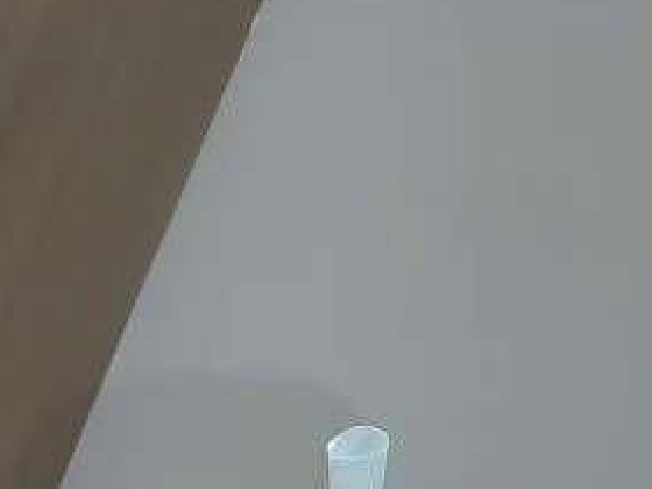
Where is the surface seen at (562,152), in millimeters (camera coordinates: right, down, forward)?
(173, -66, 684)

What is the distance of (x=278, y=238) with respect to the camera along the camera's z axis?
0.766 metres

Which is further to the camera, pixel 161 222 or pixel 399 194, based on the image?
pixel 161 222

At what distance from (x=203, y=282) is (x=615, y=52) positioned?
0.375 m

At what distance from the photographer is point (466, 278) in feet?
2.288

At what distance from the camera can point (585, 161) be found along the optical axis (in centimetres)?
67.6

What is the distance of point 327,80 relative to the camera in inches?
30.11

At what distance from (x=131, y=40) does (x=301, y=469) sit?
1.156 feet

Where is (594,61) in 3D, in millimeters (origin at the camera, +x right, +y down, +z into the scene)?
(196, -132, 684)

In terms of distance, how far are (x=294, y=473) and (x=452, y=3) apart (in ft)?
1.280

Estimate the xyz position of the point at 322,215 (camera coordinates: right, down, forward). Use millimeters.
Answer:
(-3, -23, 755)

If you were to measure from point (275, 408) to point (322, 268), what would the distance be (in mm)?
121

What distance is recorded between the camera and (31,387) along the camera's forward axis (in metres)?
0.735

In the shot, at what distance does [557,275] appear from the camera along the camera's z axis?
2.210 ft

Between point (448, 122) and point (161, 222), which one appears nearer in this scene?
point (448, 122)

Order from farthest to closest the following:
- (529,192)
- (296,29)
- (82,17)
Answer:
(296,29)
(529,192)
(82,17)

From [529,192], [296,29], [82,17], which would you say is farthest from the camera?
[296,29]

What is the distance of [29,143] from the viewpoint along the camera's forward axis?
0.610 metres

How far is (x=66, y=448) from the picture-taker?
0.825 m

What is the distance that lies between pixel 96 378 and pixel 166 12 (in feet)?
1.092

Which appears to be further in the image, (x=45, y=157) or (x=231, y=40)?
(x=231, y=40)

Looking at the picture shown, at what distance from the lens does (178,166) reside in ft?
2.702

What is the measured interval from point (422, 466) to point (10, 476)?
1.141 ft
